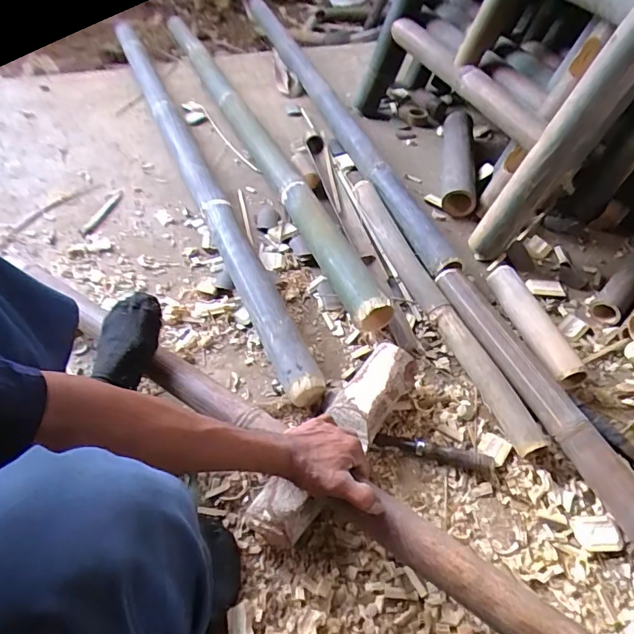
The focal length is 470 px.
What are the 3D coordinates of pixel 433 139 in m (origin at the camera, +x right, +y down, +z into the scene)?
(0.296, -0.451, 1.187)

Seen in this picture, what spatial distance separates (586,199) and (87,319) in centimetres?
101.7

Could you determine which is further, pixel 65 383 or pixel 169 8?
pixel 169 8

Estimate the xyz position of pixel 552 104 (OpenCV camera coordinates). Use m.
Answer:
(0.434, -0.391, 0.861)

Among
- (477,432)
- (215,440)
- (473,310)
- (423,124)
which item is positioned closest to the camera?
(215,440)

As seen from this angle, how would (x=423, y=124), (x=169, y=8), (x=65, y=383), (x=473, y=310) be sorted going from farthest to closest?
(x=169, y=8) > (x=423, y=124) > (x=473, y=310) > (x=65, y=383)

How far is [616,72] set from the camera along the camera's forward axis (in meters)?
0.703

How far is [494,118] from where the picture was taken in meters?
0.894

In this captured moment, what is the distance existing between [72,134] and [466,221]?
1011 mm

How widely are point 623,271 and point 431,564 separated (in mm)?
711

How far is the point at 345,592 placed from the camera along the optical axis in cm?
57.6

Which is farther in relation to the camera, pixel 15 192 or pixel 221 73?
pixel 221 73

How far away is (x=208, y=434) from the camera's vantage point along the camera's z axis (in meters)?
0.454

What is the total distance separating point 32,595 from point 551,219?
3.616 ft

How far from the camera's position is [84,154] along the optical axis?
1144mm

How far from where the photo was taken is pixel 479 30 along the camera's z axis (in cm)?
91.5

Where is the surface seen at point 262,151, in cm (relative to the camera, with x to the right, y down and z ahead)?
(-13.4, -41.0, 115.6)

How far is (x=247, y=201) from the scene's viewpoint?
1.028m

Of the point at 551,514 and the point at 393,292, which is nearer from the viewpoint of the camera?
the point at 551,514

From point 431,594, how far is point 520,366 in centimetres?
35.3

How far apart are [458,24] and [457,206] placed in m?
0.447

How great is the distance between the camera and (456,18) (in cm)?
107.5

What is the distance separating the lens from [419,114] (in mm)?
1243
